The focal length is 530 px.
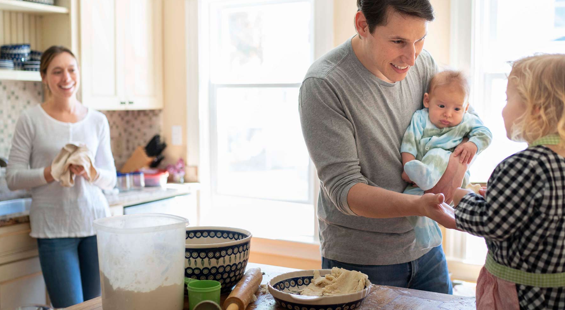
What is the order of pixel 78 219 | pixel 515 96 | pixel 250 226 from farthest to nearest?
1. pixel 250 226
2. pixel 78 219
3. pixel 515 96

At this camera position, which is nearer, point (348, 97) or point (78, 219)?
point (348, 97)

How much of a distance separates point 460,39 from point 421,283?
1.79m

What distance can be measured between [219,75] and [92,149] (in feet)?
4.78

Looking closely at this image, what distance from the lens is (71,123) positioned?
2.79 meters

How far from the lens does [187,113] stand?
13.3 ft

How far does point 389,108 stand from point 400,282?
0.55 metres

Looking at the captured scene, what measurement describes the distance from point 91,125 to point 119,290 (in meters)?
1.79

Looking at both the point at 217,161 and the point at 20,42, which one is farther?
the point at 217,161

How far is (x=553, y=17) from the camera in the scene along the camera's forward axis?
293cm

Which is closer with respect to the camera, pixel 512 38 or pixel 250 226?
pixel 512 38

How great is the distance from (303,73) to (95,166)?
156cm

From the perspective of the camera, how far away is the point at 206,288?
130 cm

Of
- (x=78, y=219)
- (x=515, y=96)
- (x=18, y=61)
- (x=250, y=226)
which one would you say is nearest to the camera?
(x=515, y=96)

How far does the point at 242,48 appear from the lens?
3962mm

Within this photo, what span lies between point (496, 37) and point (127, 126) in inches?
110

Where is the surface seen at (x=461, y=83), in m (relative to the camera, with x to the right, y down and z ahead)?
(0.59, -0.24, 1.74)

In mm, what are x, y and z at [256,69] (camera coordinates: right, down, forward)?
(-193, -626, 3915)

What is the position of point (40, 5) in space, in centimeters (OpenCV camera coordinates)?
(-144, -89, 322)

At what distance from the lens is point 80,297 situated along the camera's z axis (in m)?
2.66

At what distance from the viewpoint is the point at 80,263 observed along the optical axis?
276cm

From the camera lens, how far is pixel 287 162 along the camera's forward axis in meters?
3.84

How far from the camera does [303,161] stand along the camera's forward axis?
377 cm
